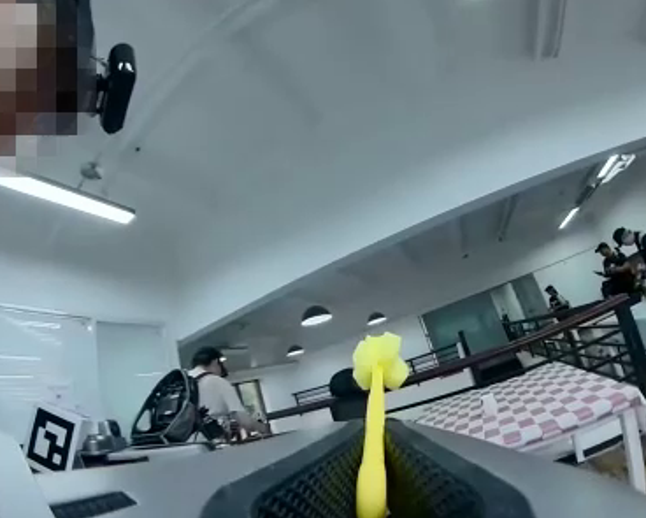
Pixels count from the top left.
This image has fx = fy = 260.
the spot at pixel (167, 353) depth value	8.9 feet.
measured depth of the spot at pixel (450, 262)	18.7 feet.
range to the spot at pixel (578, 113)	4.3 feet.
